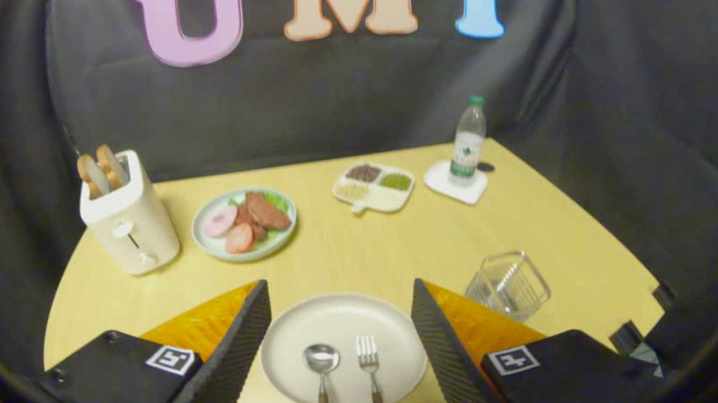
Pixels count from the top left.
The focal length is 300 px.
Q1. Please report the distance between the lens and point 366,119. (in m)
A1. about 0.885 m

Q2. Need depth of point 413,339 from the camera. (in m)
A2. about 0.344 m

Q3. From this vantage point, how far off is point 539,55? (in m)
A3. about 0.845 m

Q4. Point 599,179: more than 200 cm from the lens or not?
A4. no

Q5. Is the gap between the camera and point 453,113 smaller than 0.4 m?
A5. no

